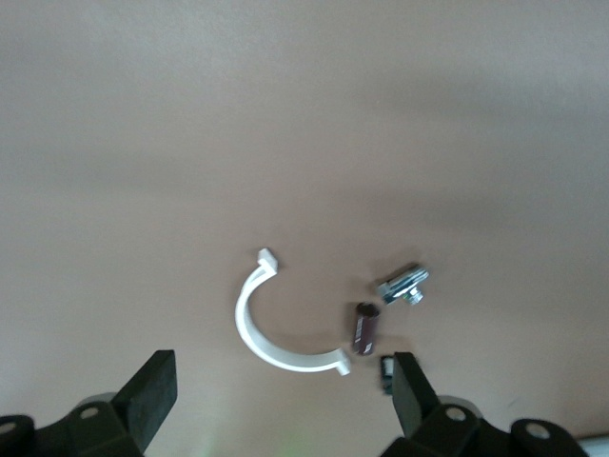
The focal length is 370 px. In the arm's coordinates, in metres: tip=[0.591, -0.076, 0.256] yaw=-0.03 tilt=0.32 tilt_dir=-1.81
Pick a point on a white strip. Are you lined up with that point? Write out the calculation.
White strip: pixel (280, 357)
Going straight down, the gripper lands at: (313, 197)
Offset right in the image ≈ -0.045 m
Offset up in the image ≈ -0.218 m
Image right, in the arm's axes = (cos(yaw), sin(yaw)) = (cos(-0.03), sin(-0.03)) = (1.000, -0.030)
Image up, in the arm's axes = (-sin(yaw), cos(yaw)) = (0.030, 1.000)
Move = offset right × image right + offset up × image up = -0.045 × (1.000, -0.030) + (-0.218) × (0.030, 1.000) = (-0.052, -0.217) m
New position = tip + move = (0.591, -0.076) + (-0.052, -0.217) = (0.539, -0.293) m
Length of the move = √((-0.052)² + (-0.217)²) = 0.223 m
Lined up (within 0.02 m)? 0.223 ≥ 0.02, so no
